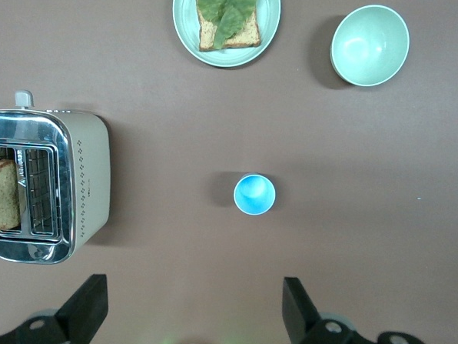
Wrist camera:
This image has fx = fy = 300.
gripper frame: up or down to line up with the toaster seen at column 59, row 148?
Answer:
up
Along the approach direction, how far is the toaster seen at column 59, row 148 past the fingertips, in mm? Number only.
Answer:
298
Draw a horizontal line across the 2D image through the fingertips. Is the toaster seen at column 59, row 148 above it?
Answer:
yes
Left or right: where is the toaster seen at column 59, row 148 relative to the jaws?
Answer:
left
